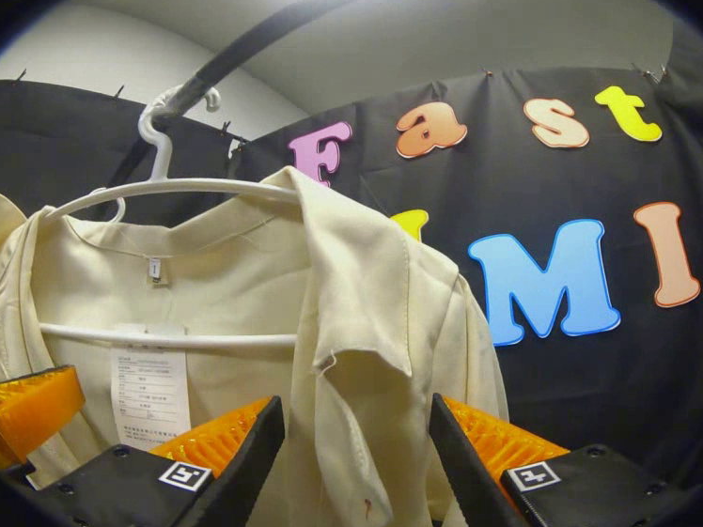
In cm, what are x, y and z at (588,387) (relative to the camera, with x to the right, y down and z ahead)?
(50.9, 29.8, 44.2)

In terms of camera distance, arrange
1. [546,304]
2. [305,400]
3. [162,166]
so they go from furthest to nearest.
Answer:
[546,304] > [162,166] > [305,400]

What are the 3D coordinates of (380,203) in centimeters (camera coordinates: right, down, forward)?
(8.0, -19.3, 83.2)

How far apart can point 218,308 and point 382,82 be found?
8.760 ft

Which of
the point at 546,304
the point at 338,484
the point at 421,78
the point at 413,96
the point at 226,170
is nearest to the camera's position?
the point at 338,484

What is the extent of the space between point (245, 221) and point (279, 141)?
114.4 cm

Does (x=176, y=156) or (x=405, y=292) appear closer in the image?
(x=405, y=292)

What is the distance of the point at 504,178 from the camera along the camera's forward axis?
67.3cm

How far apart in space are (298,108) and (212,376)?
118.85 inches

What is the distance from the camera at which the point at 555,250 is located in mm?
565

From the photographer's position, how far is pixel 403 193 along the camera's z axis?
80.8 cm

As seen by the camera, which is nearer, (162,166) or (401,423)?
(401,423)

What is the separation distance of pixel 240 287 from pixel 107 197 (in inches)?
4.35

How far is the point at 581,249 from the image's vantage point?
0.533 m

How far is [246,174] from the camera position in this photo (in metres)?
1.140

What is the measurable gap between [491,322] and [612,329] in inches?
11.63

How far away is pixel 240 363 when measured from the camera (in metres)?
0.138

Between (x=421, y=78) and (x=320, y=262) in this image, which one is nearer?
(x=320, y=262)

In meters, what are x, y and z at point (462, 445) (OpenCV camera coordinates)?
(0.040, 0.074, 0.084)

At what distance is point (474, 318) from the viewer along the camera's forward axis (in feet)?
0.495

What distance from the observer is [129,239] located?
0.150 m

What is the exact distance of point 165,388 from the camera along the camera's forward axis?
12.5 centimetres

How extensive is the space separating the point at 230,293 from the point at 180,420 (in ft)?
0.282
